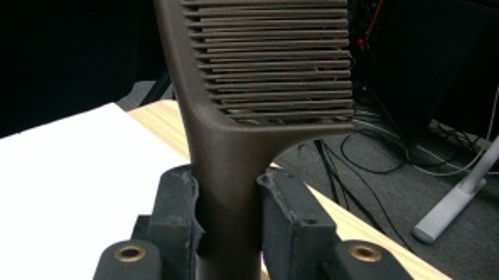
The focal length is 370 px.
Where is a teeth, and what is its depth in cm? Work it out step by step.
Location: (267, 24)
Edges: (193, 51), (348, 45)
Span in pixels = √((348 - 193)² + (51 - 45)²) = 155 px
Real span ≈ 4.0 cm
Distance = focal length · real span / span in pixels = 370 · 4.0 / 155 = 9.5 cm
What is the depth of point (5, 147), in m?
0.382
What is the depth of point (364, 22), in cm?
167.3
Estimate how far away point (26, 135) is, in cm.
39.9
